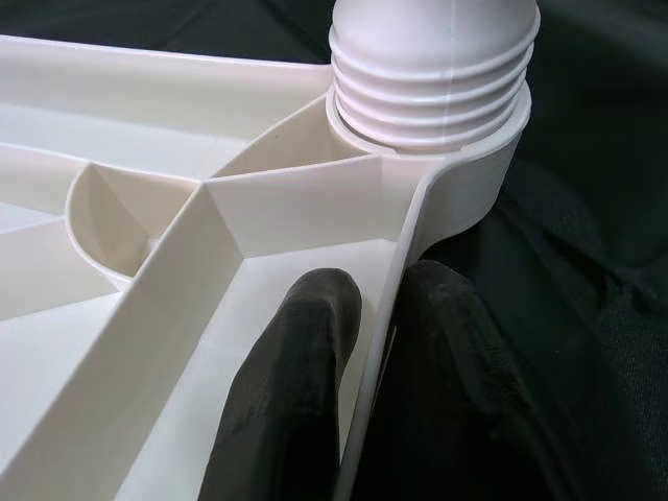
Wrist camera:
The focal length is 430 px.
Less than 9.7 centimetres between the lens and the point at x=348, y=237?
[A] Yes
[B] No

[B] No

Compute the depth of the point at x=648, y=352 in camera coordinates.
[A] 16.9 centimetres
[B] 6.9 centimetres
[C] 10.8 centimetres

[C] 10.8 centimetres

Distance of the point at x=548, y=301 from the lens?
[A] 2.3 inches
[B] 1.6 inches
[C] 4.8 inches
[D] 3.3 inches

[C] 4.8 inches

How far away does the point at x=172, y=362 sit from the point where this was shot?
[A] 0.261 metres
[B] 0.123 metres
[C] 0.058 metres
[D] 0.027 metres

[B] 0.123 metres

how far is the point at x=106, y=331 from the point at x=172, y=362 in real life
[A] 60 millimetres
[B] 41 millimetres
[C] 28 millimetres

[C] 28 millimetres

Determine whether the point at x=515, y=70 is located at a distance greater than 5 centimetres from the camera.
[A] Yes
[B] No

[A] Yes

